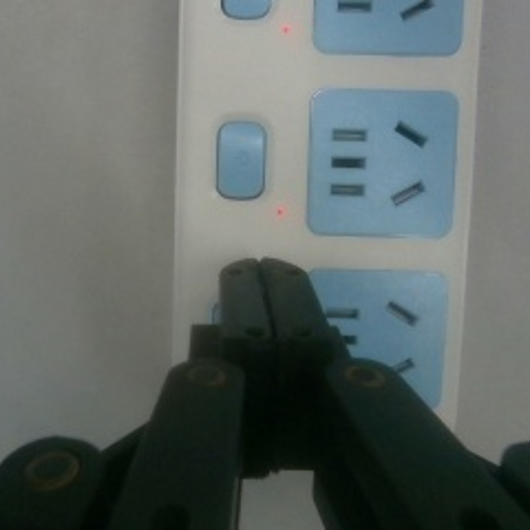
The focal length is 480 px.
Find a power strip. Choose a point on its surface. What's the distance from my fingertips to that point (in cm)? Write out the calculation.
Where the fingertips would meet: pixel (253, 292), depth: about 11.2 cm
Power strip: pixel (327, 89), depth: about 11.1 cm
Forward = object depth - fingertip depth = 11.1 - 11.2 = -0.1 cm
Right of the fingertips: about 1.7 cm
Down from the fingertips: about -4.7 cm
Total distance = sqrt(forward^2 + right^2 + down^2) = sqrt((-0.1)^2 + 1.7^2 + (-4.7)^2) = 5.0 cm
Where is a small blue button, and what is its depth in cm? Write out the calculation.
Pixel: (241, 142)
Opposite edges: (241, 122), (241, 199)
Size in pixels = 199 - 122 = 77 px
True size: about 1.8 cm
Depth = focal length * true size / size in pixels = 480 * 1.8 / 77 = 11.2 cm
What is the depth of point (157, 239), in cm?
14.4
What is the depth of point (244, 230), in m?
0.115
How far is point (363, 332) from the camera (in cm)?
11.5
